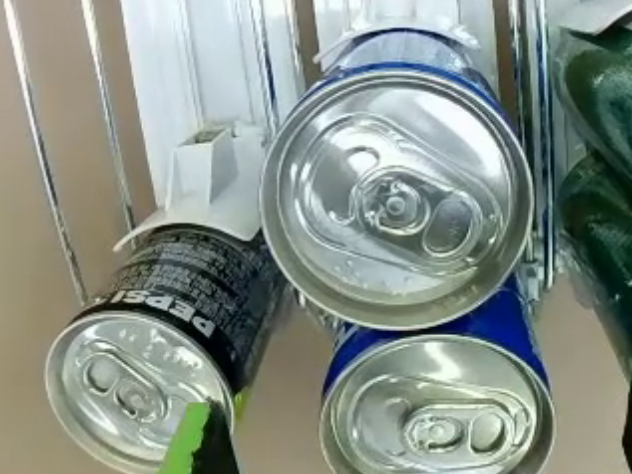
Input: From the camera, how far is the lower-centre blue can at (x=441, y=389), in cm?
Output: It's roughly 14.7 cm from the lens.
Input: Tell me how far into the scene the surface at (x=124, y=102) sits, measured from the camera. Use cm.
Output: Somewhere near 28.0 cm.
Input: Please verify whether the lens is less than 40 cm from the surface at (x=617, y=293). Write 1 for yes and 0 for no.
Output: 1
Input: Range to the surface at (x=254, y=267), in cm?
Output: Roughly 21.8 cm.
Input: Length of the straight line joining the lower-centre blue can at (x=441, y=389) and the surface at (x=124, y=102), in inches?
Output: Straight line: 7.4 in.
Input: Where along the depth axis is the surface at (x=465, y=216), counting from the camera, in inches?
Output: About 5.2 in from the camera.
